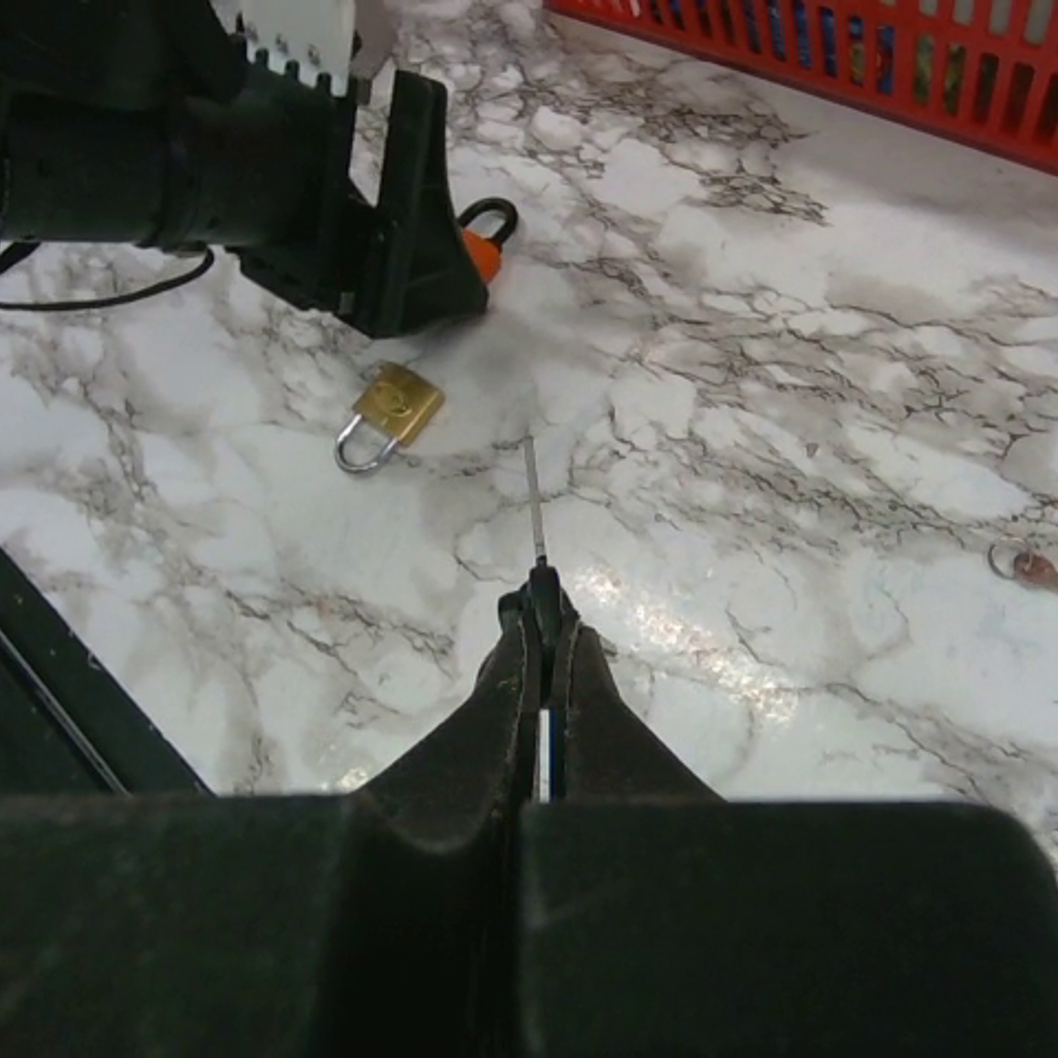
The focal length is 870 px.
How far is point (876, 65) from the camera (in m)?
0.383
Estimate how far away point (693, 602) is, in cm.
35.3
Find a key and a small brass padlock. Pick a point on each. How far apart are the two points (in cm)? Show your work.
Key: at (1034, 567), depth ~ 32.3 cm
Small brass padlock: at (402, 402), depth ~ 41.6 cm
Offset in the image plane ~ 26.8 cm
Depth offset = 41.6 - 32.3 = 9.3 cm
Distance = sqrt(offset in the image plane**2 + depth offset**2) = sqrt(26.8**2 + 9.3**2) = 28.4 cm
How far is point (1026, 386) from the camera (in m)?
0.350
